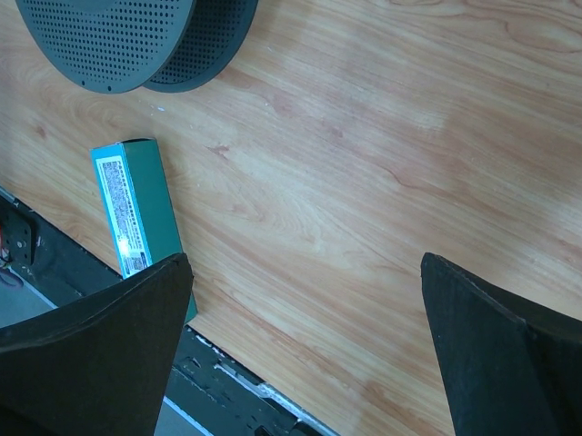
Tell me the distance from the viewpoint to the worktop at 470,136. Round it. About 24 centimeters
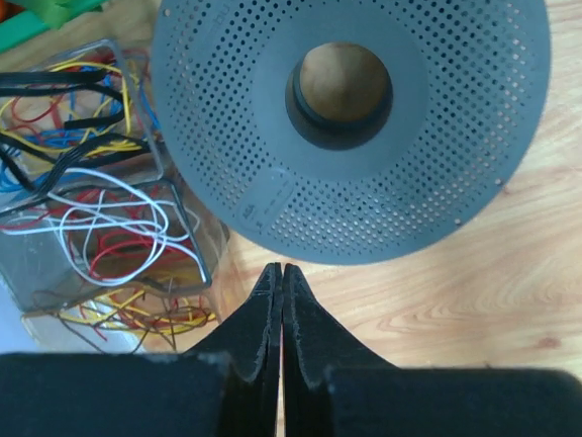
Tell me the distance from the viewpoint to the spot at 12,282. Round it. About 32 centimeters
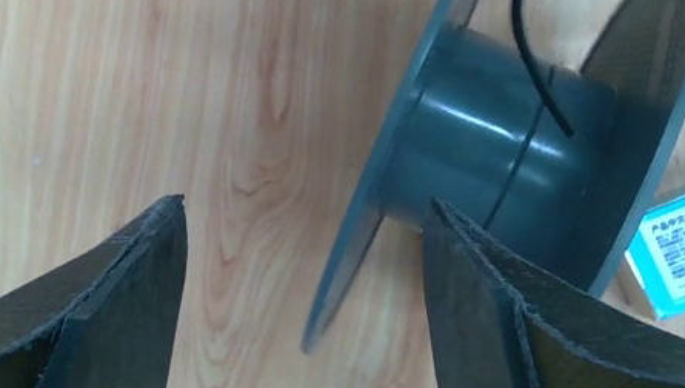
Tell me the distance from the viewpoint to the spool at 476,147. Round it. About 22 centimeters
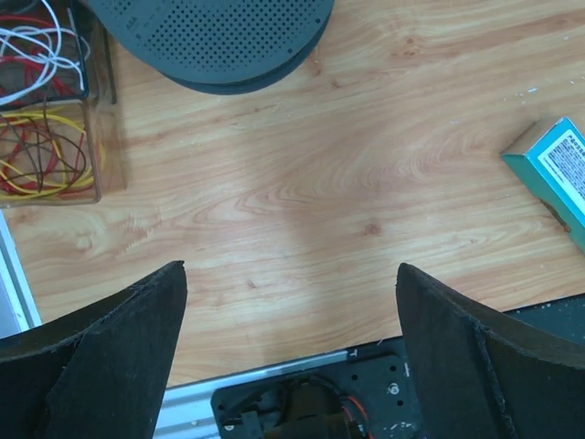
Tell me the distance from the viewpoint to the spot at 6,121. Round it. About 33 centimeters
